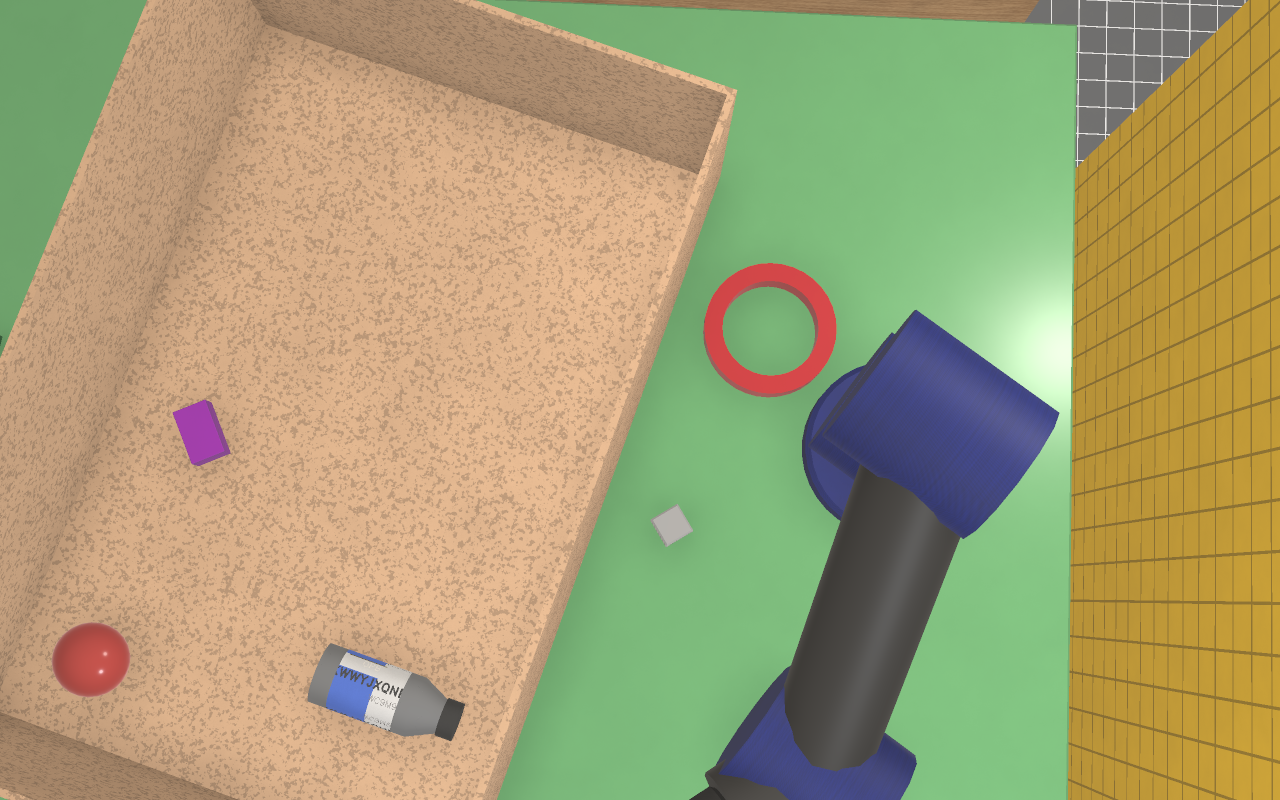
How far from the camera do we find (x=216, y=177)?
1276mm

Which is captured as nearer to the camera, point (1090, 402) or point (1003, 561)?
point (1003, 561)

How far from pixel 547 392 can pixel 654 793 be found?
12.82 inches

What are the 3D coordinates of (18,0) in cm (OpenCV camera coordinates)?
(-51.5, -33.1, 129.7)

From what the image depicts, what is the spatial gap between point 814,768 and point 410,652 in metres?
0.332

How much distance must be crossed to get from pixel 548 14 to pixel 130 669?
2.050 feet

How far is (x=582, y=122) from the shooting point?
49.13 inches

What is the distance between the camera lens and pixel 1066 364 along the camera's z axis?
1261 millimetres

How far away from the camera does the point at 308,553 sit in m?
1.238

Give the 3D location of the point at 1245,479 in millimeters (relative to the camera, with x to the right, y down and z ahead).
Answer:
(470, 62, 1216)

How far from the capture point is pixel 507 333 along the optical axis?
1.260 m

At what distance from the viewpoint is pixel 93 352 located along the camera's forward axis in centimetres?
117.5

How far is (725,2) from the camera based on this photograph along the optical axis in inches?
59.69

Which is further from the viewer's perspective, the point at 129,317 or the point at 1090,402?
the point at 1090,402

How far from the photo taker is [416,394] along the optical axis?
1254 mm

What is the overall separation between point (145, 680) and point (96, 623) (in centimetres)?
6.3

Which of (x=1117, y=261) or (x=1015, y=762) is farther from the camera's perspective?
(x=1117, y=261)
